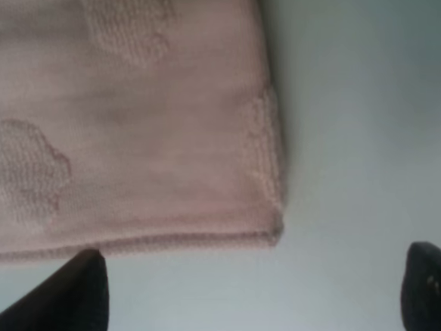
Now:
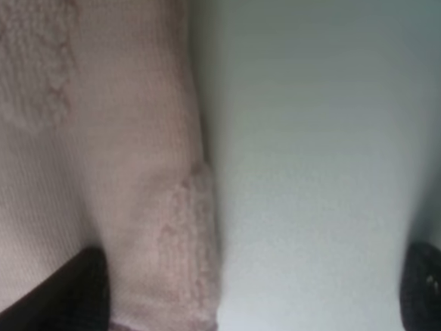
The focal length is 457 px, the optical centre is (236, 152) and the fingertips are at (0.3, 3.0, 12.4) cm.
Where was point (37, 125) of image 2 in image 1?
[146, 61]
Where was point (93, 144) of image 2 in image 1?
[188, 72]
